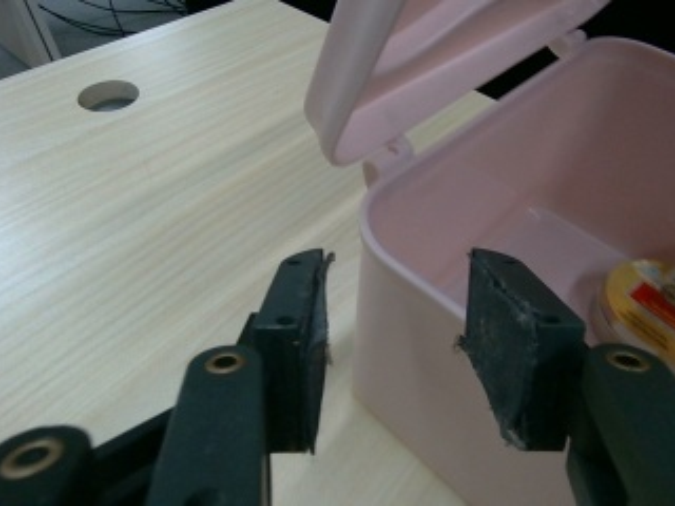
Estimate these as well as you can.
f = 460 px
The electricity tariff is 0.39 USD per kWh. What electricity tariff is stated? 0.39 USD per kWh
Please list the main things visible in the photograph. Pink lidded box, yellow round container, wooden table, black gripper jaws, cables
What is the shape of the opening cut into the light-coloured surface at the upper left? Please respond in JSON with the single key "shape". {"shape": "round"}
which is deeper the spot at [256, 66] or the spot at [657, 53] That would be the spot at [256, 66].
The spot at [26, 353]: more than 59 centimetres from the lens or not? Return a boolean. False
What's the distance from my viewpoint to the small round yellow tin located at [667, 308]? 25.5 centimetres from the camera.
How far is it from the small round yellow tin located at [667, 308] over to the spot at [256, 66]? ~40.1 centimetres
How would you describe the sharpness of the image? Slightly soft
